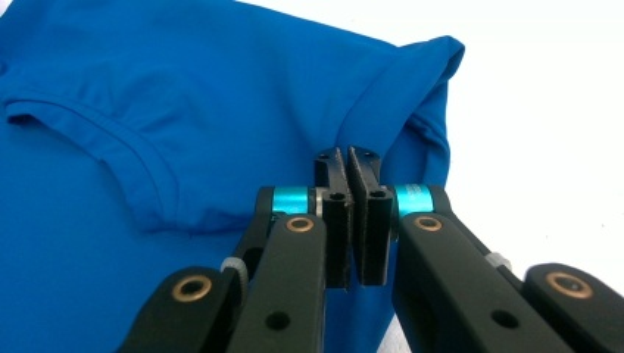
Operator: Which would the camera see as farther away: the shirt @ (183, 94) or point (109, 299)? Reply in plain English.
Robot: The shirt @ (183, 94), it's more distant.
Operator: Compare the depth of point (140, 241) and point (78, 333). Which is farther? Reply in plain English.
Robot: Point (140, 241) is further.
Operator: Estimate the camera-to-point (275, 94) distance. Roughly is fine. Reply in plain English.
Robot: Roughly 0.17 meters.
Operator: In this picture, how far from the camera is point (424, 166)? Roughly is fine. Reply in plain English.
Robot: 0.13 meters.
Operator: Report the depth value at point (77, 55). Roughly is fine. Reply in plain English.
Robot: About 0.20 meters from the camera.
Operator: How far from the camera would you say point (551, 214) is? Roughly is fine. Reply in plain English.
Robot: I'd say 0.12 meters.
